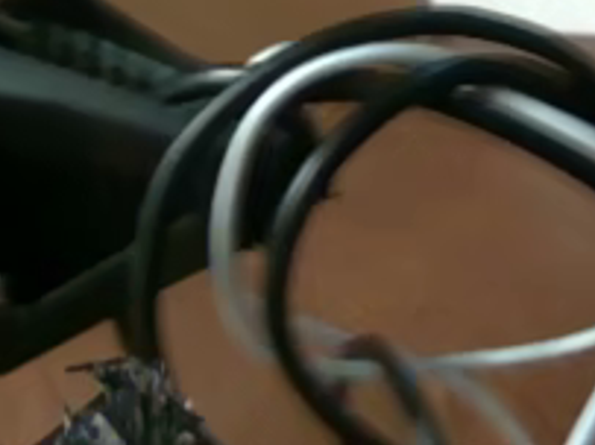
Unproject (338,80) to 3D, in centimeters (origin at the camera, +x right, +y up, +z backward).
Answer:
(0.6, 2.1, -13.9)

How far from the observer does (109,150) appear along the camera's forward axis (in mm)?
159

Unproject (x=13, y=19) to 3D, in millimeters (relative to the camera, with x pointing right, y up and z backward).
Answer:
(-57, 42, -198)

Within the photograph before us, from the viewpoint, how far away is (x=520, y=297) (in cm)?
57.0

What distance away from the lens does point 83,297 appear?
179mm

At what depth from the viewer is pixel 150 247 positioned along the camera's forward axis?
15.9 cm

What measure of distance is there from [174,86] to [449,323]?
44.6 centimetres

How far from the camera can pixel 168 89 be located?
0.554 feet

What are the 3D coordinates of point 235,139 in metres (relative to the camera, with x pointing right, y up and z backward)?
(-0.009, 0.013, -0.147)

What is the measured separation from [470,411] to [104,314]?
1.209 feet

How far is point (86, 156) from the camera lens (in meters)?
0.16

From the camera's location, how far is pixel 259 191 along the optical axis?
15.0 centimetres

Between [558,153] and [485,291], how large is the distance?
0.47 m

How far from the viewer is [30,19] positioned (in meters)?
0.20

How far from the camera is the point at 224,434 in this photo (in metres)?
0.64
